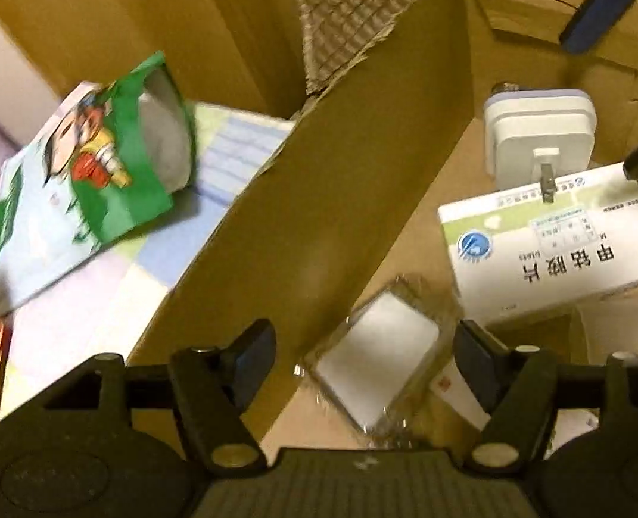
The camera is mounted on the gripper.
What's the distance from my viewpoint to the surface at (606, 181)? About 8.1 inches.
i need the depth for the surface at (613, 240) 7.5 inches or so.
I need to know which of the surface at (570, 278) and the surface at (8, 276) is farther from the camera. The surface at (8, 276) is the more distant one.
